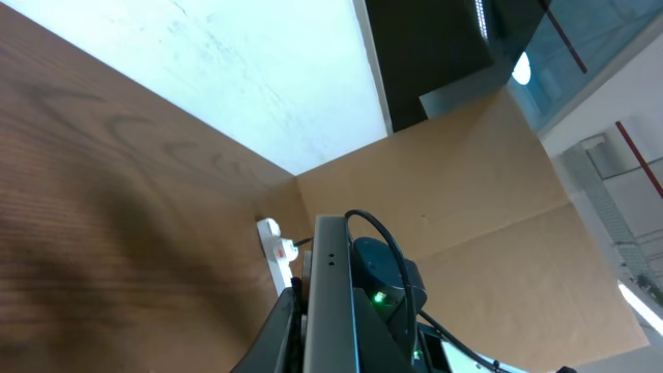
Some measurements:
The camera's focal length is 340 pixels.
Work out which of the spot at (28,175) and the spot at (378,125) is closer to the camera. spot at (28,175)
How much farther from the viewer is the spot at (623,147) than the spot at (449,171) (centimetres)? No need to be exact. 149
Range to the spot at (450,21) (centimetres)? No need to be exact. 76
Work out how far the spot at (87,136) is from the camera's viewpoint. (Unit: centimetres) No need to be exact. 40
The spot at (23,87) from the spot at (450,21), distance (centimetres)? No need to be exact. 76
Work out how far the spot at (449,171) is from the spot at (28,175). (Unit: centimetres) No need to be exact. 101
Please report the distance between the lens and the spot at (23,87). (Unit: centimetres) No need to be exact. 34
